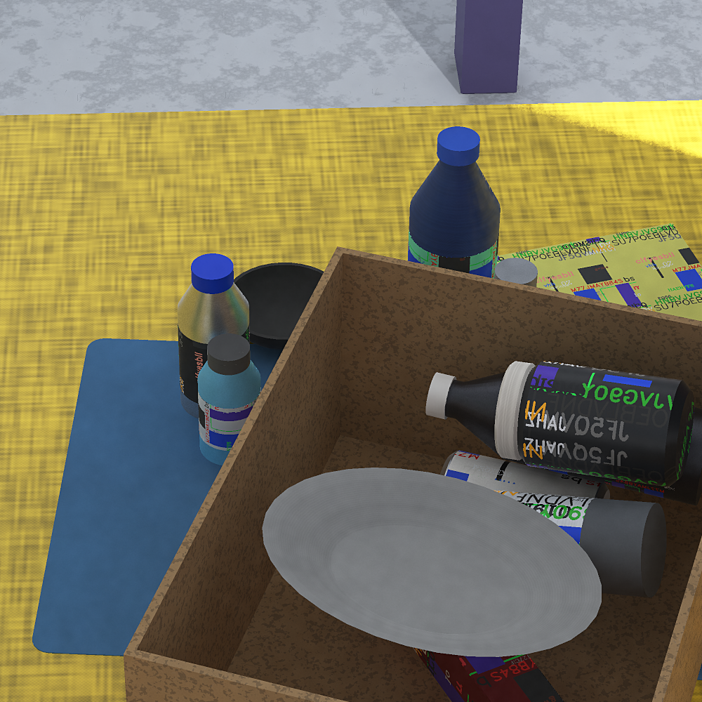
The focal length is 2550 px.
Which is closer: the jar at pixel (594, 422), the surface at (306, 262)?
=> The jar at pixel (594, 422), by the look of it.
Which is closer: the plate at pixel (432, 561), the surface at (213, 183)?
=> The plate at pixel (432, 561), by the look of it.
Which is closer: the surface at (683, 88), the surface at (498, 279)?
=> The surface at (498, 279), by the look of it.
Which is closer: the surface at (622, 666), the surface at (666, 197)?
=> The surface at (622, 666), by the look of it.
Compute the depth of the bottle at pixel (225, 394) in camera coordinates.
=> Around 178 cm.
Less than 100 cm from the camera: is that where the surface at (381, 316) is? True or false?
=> false
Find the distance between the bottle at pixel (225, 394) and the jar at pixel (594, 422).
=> I get 30 cm.
